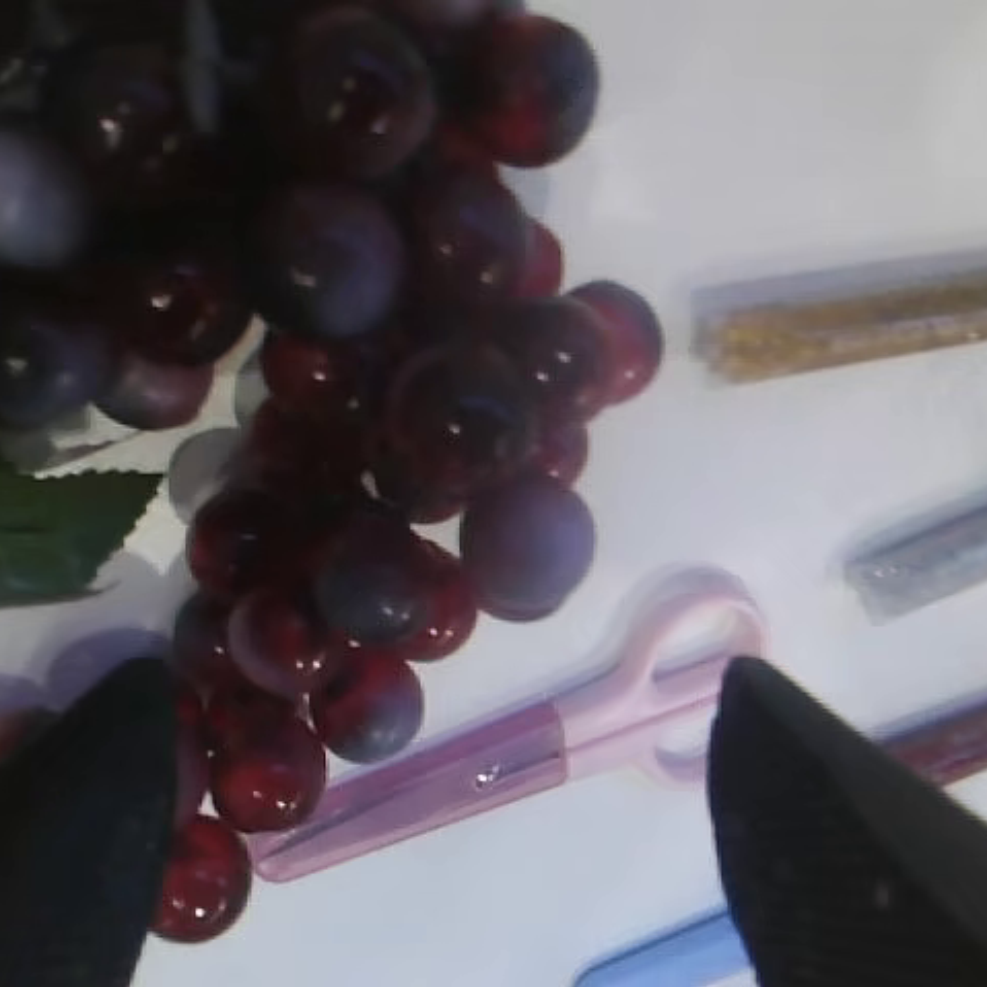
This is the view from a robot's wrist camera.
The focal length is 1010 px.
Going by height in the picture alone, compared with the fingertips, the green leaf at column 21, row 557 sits higher.
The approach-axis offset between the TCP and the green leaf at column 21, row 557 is 0.9in.
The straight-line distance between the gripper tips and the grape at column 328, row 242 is 2.3in.
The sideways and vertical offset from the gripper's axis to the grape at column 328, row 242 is 0.5in to the left and 2.2in up.
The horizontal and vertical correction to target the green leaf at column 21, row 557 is 2.3in to the left and 0.4in up.
